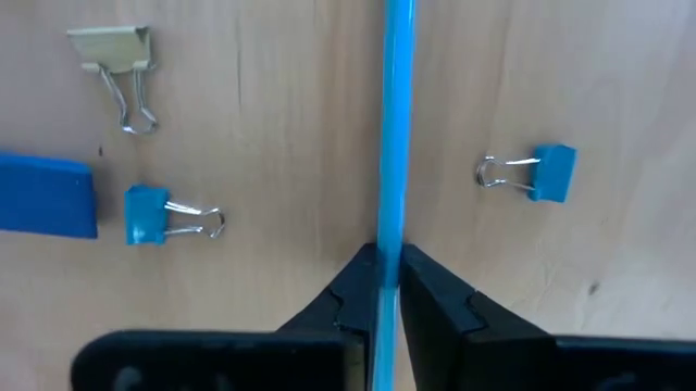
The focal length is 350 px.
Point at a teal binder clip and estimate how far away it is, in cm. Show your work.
Position in the image: (551, 161)
Edge pixels: (478, 167), (571, 174)
Apparent size = √((571 - 478)² + (174 - 167)²) = 93 px
Actual size ≈ 2.4 cm
Depth = focal length · actual size / apparent size = 350 · 2.4 / 93 = 9.0 cm
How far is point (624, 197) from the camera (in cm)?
9.0
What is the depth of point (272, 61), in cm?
7.5
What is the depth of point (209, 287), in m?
0.10
